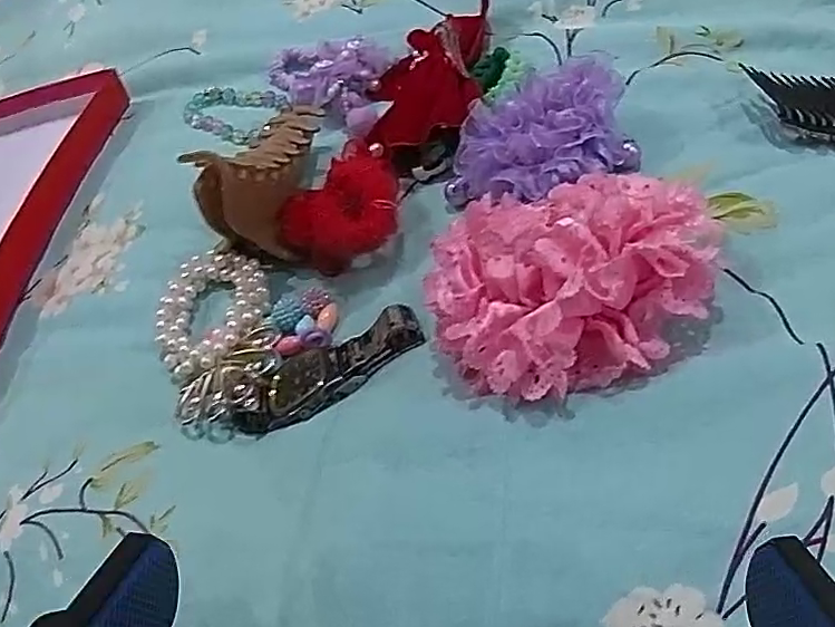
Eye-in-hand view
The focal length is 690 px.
Query: Camera-to-pink scrunchie at (559, 293) range? I need it in mm.
Result: about 188 millimeters
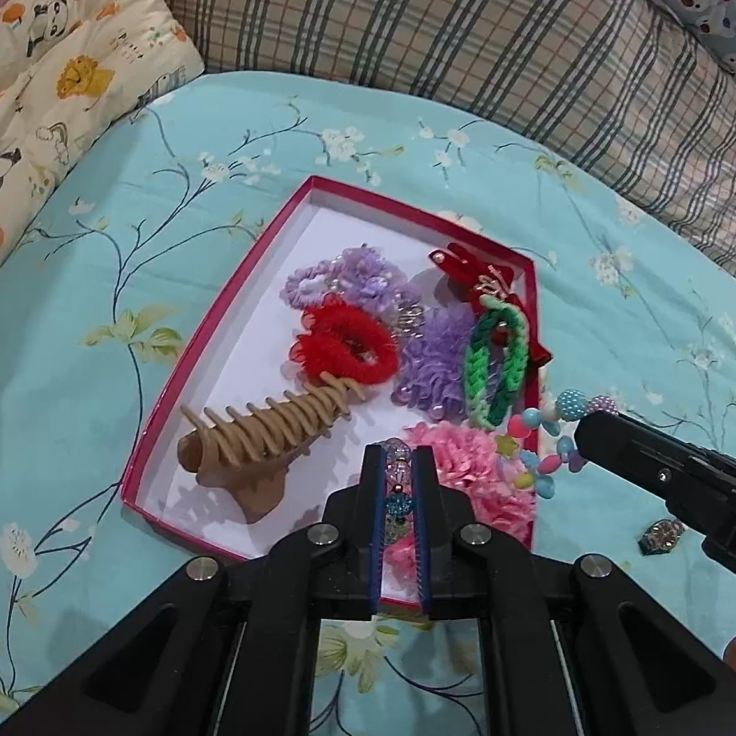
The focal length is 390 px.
Query: Camera-to-red scrunchie at (346, 342) range? I need it in mm.
Result: about 235 millimeters
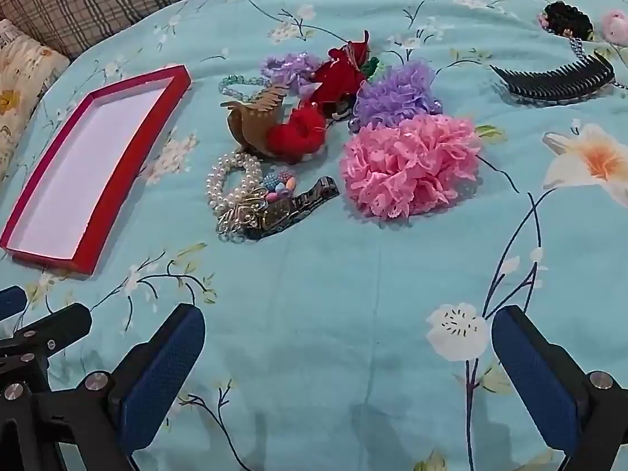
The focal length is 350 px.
Query: Camera-to-pink scrunchie at (403, 169) range? I need it in mm.
Result: about 200 millimeters
